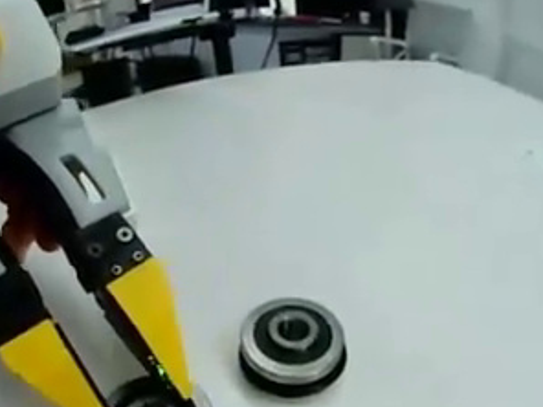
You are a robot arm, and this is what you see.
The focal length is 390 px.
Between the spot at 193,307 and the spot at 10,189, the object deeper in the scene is the spot at 193,307.
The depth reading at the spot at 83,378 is 100 mm.
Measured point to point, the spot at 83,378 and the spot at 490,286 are 217 mm apart.
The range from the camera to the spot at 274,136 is 390 mm.
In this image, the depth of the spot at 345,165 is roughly 330 mm.
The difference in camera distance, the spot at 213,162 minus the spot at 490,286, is 132 mm.
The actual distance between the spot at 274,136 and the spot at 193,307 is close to 242 mm.
